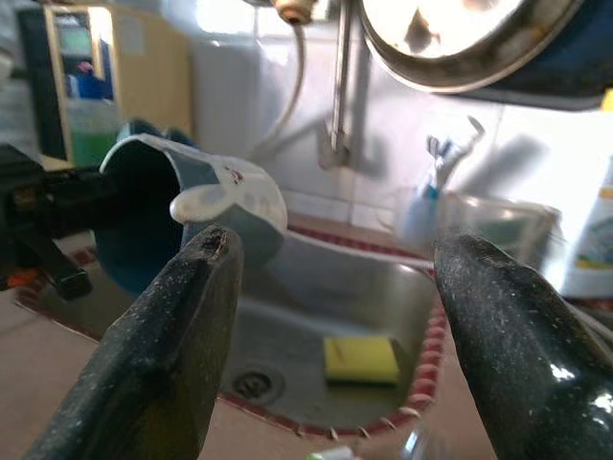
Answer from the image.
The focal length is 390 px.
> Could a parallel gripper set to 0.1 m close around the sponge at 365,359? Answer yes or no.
yes
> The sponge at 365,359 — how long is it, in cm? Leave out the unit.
9.5
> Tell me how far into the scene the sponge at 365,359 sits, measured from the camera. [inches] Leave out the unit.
20.5
